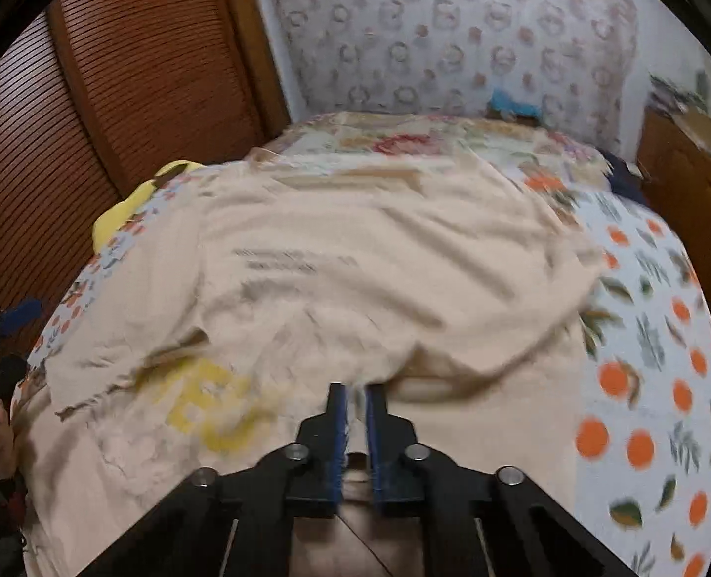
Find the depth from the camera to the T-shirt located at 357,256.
The T-shirt located at 357,256 sits about 7.2 inches away.

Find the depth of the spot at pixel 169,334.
The spot at pixel 169,334 sits about 6.4 inches away.

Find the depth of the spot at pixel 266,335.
The spot at pixel 266,335 sits about 6.1 inches away.

